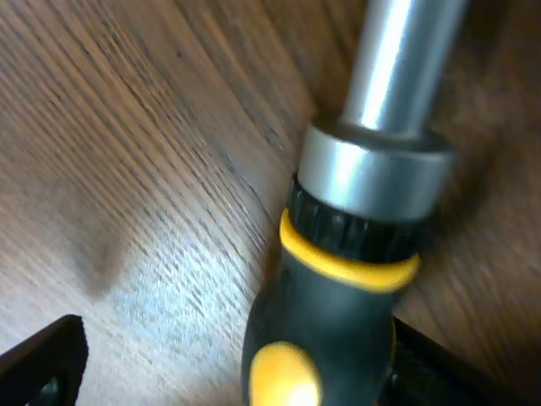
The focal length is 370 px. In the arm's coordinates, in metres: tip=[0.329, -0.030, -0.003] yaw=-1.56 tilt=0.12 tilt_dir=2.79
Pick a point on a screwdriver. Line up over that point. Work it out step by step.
Screwdriver: pixel (374, 167)
Going straight down, the gripper lands at: (226, 308)
Error right in the picture ≈ 0.024 m
Error up in the picture ≈ 0.056 m
Picture right, in the arm's axes = (cos(yaw), sin(yaw)) = (cos(-1.56), sin(-1.56)) = (0.011, -1.000)
Picture up, in the arm's axes = (-sin(yaw), cos(yaw)) = (1.000, 0.011)
Move = error right × picture right + error up × picture up = 0.024 × (0.011, -1.000) + 0.056 × (1.000, 0.011) = (0.056, -0.023) m
Goal = tip + move = (0.329, -0.030) + (0.056, -0.023) = (0.385, -0.053) m
Length of the move = √(0.056² + (-0.023)²) = 0.061 m
Already lined up (within 0.02 m)? 0.061 ≥ 0.02, so no
